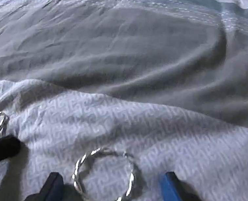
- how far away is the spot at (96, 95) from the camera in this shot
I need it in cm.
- 15.3 cm
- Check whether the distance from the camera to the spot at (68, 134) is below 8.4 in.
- yes
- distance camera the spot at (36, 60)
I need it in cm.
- 18.4 cm
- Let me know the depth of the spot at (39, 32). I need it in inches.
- 8.7 in
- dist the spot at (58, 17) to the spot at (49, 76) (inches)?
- 4.7 in
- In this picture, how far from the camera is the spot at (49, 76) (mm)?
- 167 mm
